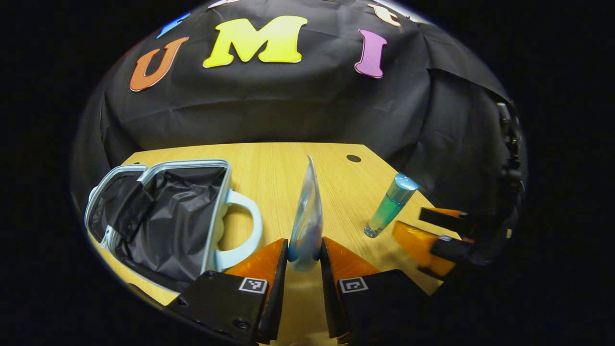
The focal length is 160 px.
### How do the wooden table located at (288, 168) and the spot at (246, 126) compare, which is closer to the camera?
wooden table located at (288, 168)

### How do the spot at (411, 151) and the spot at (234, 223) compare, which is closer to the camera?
spot at (234, 223)

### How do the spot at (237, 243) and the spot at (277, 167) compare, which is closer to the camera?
spot at (237, 243)

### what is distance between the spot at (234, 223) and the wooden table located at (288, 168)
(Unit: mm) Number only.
230

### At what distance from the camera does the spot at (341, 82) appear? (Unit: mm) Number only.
454

